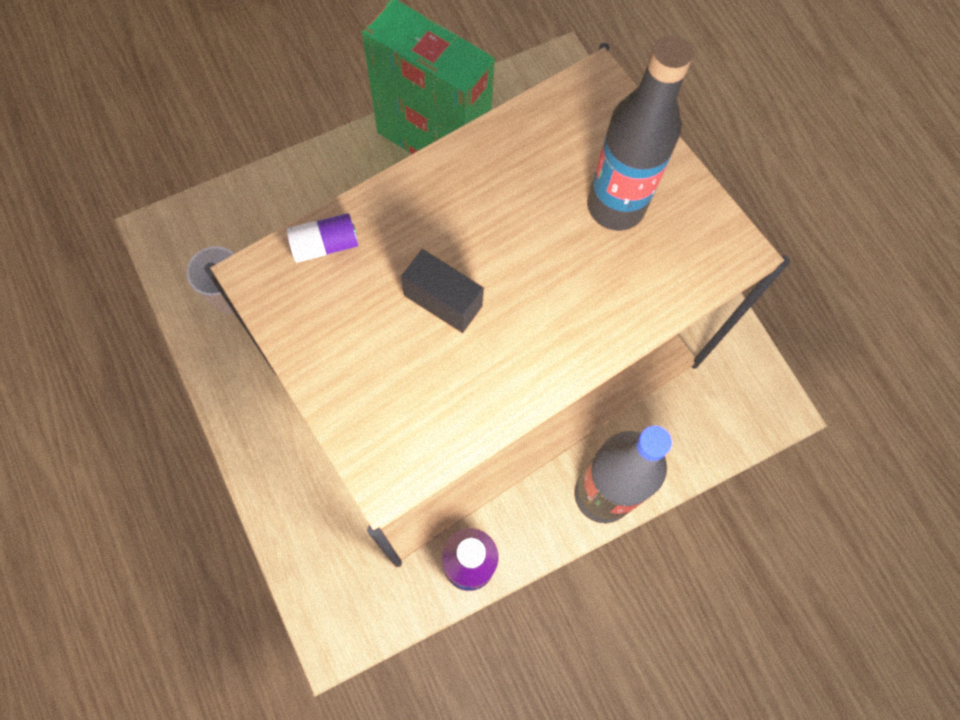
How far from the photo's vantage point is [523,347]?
0.799m

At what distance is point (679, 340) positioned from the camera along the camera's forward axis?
3.743ft

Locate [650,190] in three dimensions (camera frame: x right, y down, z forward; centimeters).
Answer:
(15.5, -15.4, 77.4)

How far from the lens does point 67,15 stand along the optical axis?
2.052 m

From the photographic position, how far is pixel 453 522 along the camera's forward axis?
3.468ft

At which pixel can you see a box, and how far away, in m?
[423, 77], 1.043 m

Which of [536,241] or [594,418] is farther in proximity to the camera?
[594,418]

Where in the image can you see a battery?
(322, 237)

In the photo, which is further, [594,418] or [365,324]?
[594,418]

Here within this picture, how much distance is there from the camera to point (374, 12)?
6.823 feet

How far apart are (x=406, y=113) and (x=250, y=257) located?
16.46 inches

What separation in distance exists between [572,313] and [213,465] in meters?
1.134

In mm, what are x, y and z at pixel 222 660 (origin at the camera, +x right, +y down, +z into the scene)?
(-485, 566, 1605)

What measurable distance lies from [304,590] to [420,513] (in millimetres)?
169

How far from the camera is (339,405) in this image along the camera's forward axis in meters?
0.776

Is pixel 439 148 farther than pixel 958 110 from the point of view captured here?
No

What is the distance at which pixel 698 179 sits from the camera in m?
0.860

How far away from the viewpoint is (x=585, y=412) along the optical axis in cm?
110.6

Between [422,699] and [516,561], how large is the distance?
0.674 meters
